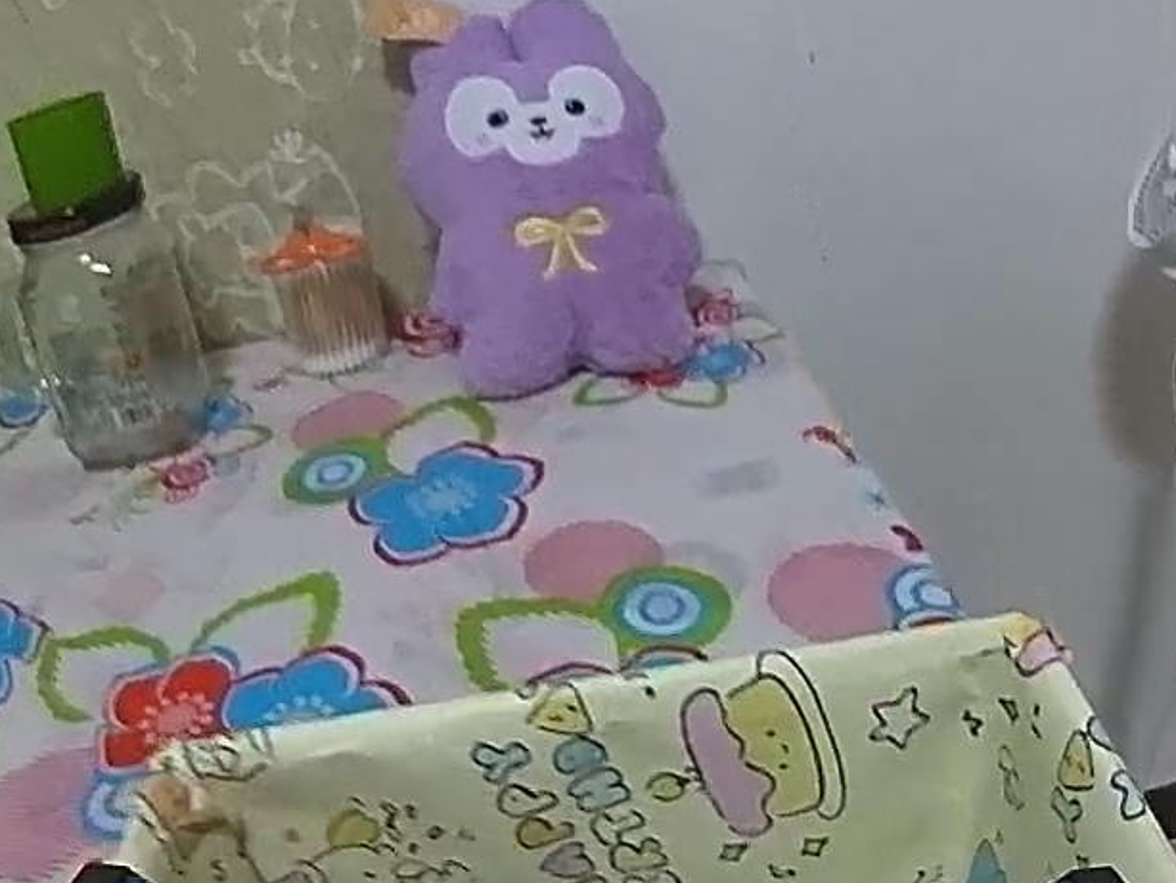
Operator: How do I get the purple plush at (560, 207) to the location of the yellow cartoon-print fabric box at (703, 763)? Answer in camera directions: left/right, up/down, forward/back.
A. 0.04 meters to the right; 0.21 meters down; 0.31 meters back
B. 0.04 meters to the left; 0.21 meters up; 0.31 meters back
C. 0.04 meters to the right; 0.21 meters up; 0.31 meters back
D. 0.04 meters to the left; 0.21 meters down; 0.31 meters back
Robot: A
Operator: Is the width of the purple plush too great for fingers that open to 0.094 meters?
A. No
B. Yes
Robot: B
